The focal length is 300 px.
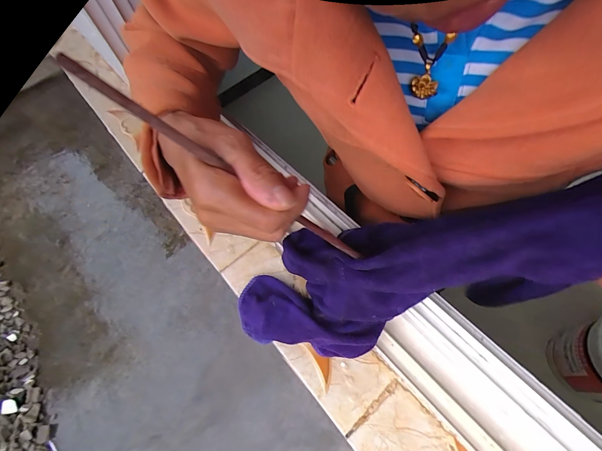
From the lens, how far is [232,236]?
0.367 m

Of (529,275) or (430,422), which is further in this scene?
(430,422)

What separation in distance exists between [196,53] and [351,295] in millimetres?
301

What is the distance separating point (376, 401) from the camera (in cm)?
26.7

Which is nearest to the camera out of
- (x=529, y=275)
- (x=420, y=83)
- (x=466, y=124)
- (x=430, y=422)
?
(x=529, y=275)

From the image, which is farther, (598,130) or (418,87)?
(418,87)

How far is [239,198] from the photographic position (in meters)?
0.193

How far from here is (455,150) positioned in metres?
0.222

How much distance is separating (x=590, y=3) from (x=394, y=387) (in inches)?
11.18

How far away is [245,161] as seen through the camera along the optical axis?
200 mm

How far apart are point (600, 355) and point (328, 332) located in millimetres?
1145

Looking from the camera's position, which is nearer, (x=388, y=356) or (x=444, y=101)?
(x=444, y=101)

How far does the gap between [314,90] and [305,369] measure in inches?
9.47

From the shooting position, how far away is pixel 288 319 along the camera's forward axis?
0.283 metres

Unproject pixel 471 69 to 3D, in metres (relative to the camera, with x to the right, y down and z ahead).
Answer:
(0.113, -0.103, 0.202)

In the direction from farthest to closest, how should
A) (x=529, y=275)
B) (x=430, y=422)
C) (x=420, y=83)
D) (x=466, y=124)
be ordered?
(x=430, y=422) > (x=420, y=83) > (x=466, y=124) > (x=529, y=275)

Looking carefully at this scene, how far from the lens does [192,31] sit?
0.298m

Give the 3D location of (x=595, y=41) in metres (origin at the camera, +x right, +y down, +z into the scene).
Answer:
(0.140, -0.088, 0.145)

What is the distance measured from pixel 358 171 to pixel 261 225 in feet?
0.497

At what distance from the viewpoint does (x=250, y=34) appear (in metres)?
0.215

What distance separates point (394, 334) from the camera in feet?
0.931

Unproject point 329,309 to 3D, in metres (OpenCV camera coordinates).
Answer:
(0.025, 0.074, 0.268)

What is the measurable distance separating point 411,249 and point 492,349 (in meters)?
0.136
